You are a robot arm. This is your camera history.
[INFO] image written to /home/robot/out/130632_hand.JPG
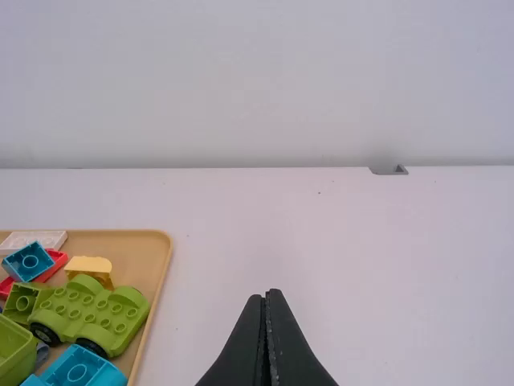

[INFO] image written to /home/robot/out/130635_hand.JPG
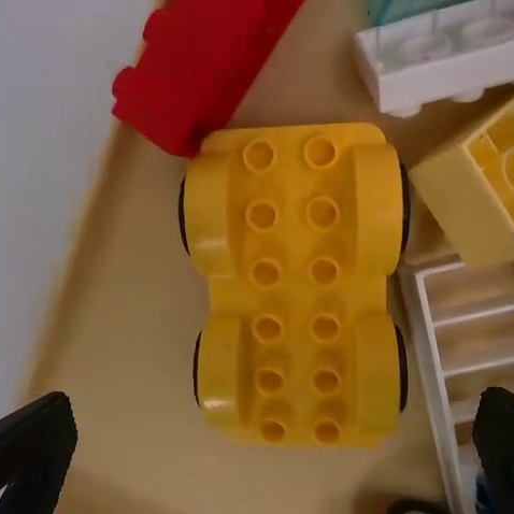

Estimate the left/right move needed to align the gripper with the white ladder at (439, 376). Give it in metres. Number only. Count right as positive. 0.051
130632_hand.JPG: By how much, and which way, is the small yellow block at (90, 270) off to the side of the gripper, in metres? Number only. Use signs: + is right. -0.172
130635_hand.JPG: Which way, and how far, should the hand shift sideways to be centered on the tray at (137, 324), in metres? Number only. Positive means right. -0.051
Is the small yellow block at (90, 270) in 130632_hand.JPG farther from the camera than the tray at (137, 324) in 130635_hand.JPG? Yes
